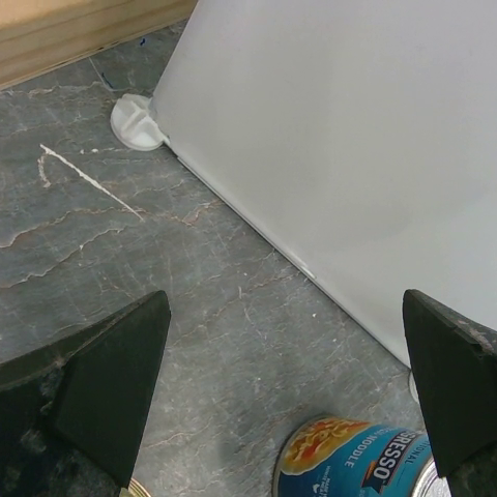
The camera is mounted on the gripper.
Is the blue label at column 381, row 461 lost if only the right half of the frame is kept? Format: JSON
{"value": "no"}
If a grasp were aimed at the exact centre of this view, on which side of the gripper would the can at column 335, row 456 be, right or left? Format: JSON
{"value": "right"}
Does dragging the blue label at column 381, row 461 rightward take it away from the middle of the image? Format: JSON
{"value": "yes"}
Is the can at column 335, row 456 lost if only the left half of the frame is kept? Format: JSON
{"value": "yes"}
